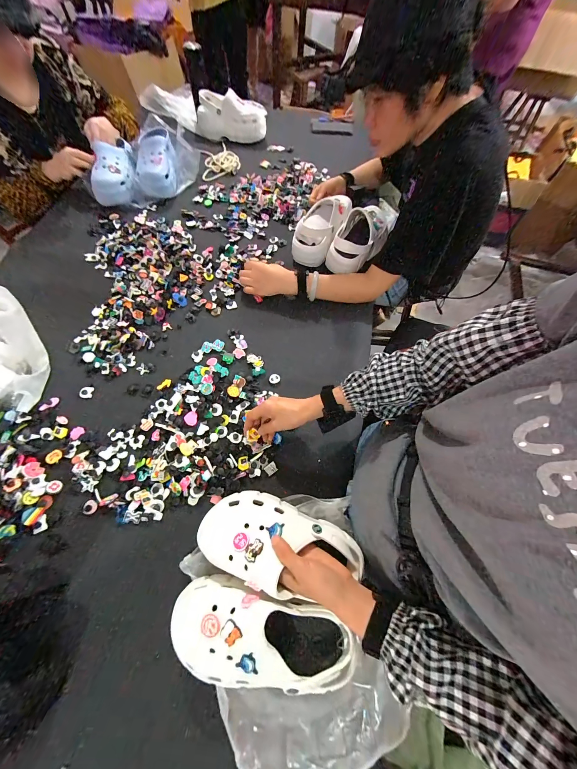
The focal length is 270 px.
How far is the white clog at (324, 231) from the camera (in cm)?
74.0
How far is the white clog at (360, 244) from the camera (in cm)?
72.8
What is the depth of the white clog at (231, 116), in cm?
97.6
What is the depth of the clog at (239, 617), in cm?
36.0
